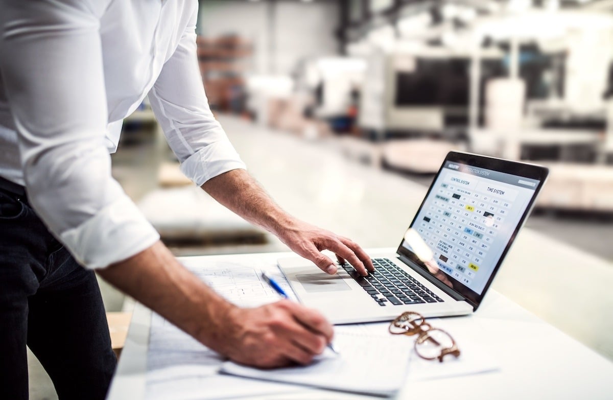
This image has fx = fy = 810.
- Estimate the camera's range to the laptop.
[1] 42 inches [2] 26 inches
- [1] 42 inches
- What's the overall length of the laptop?
[1] 6 inches [2] 9 inches [3] 13 inches [4] 4 inches
- [3] 13 inches
- Which sits further from the lens, the eyeglasses or the laptop keyboard?
[1] the laptop keyboard [2] the eyeglasses
- [1] the laptop keyboard
- Range to the blue pen seen at (285, 296)?
[1] 39 inches [2] 73 inches [3] 20 inches [4] 11 inches
- [1] 39 inches
